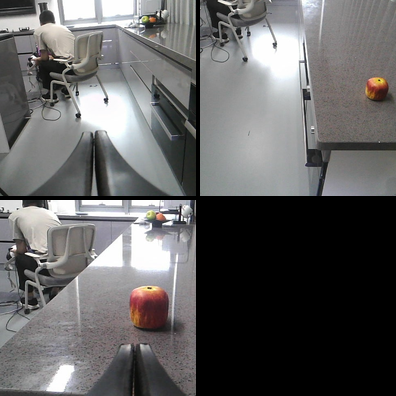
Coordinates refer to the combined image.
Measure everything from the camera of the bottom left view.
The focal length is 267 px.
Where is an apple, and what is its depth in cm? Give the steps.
Pixel: (149, 307)
Edges: (149, 286), (149, 329)
Size in the image = 329 - 286 = 43 px
Real size ~ 7.2 cm
Depth = focal length * real size / size in the image = 267 * 7.2 / 43 = 44.7 cm
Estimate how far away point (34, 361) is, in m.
0.349
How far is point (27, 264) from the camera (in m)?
2.387
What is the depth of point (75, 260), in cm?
223.5
